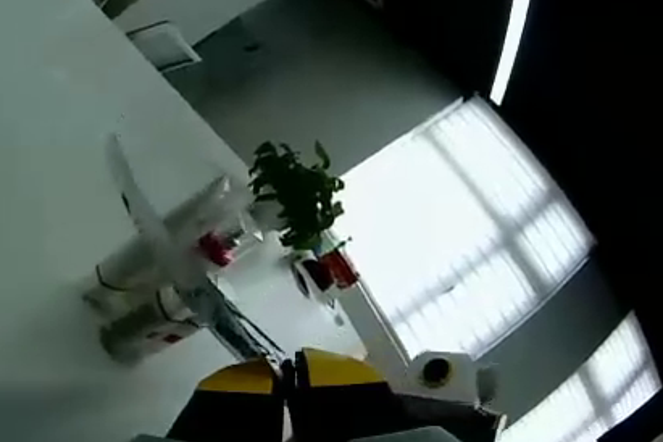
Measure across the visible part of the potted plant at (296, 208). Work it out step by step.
Physical span: about 32.8 cm
Opposite edges: (296, 152), (296, 249)
Span in pixels = 249 - 152 = 97 px
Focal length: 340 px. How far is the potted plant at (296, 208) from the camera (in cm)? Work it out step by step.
Depth = focal length * physical span / span in pixels = 340 * 32.8 / 97 = 115.0 cm
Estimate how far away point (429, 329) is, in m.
2.190
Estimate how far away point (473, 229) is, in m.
2.320
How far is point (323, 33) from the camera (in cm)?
327.3
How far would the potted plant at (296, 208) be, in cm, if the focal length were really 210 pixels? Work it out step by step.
Depth = focal length * physical span / span in pixels = 210 * 32.8 / 97 = 71.0 cm
